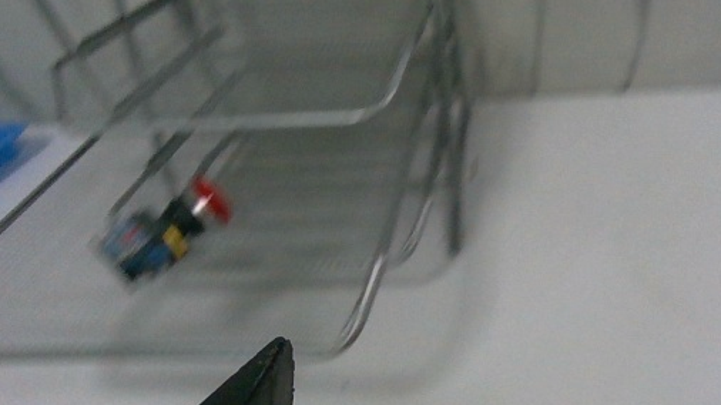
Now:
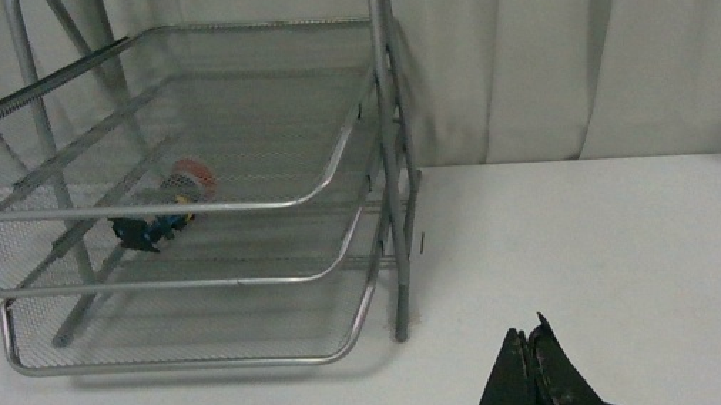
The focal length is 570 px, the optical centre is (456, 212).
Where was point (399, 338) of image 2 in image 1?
[454, 250]
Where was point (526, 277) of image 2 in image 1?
[573, 198]
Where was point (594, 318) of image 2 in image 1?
[638, 235]
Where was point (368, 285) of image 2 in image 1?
[426, 200]
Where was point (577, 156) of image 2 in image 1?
[628, 85]
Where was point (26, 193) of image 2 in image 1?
[127, 113]
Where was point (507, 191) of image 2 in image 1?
[557, 121]
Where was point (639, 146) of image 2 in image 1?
[689, 76]
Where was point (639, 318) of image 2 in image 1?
[681, 236]
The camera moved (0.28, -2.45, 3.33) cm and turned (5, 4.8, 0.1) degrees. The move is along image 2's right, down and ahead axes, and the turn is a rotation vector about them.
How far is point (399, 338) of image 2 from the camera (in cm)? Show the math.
Same point in image 1: (454, 250)
Lens distortion: small
With the camera's turn undone = (454, 250) rotated by (-5, -4.8, -0.1) degrees = (406, 301)
Shift in y = 301 − 338 = -37 px
Pixels from centre = 301 − 212 = 89 px
Depth = (focal length × move down − pixels from centre × move ahead) / shift = (570 × (-2.45) − 89 × 3.33) / (-37) = (-1396.5 − 296.37) / (-37) = -1692.87 / (-37) = 45.8 cm
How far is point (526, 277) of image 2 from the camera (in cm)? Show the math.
Same point in image 1: (573, 198)
Lens distortion: small
With the camera's turn undone = (573, 198) rotated by (-5, -4.8, -0.1) degrees = (524, 248)
Shift in y = 248 − 277 = -29 px
Pixels from centre = 248 − 212 = 36 px
Depth = (focal length × move down − pixels from centre × move ahead) / shift = (570 × (-2.45) − 36 × 3.33) / (-29) = (-1396.5 − 119.88) / (-29) = -1516.38 / (-29) = 52.3 cm
